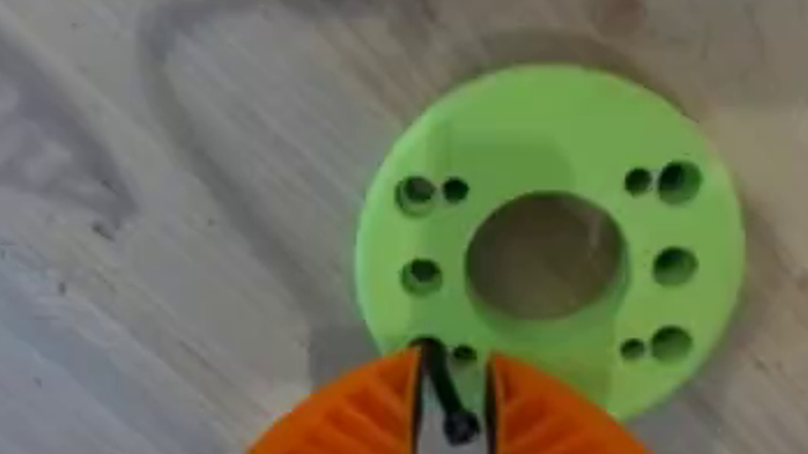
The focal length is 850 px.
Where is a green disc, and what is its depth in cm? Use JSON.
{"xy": [542, 130], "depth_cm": 18.1}
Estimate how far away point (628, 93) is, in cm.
17.8
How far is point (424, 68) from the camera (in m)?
0.20
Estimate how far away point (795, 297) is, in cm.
21.2
